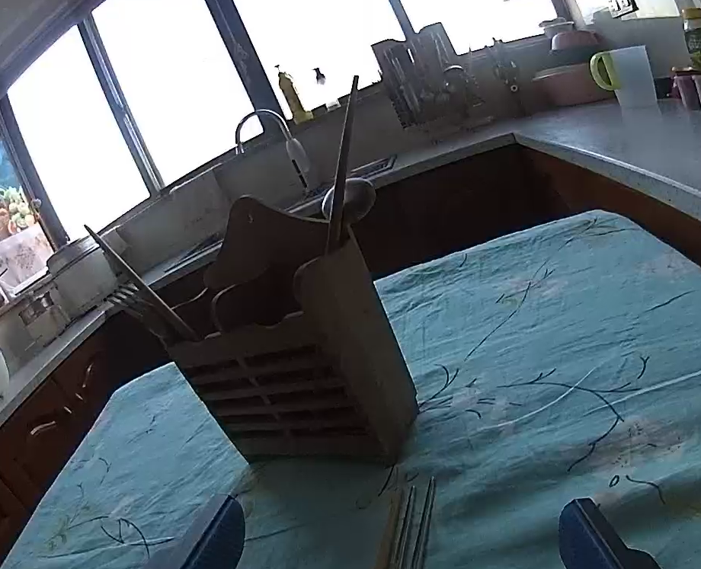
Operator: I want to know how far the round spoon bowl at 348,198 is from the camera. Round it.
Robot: About 0.3m
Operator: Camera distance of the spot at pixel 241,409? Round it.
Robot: About 0.3m
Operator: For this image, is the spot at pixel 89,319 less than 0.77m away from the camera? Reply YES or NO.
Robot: NO
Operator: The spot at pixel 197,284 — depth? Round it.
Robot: About 1.4m
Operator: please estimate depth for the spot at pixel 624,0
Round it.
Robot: About 1.1m
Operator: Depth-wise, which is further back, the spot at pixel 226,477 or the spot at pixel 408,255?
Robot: The spot at pixel 408,255
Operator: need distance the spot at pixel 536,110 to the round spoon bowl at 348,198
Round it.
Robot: About 1.4m
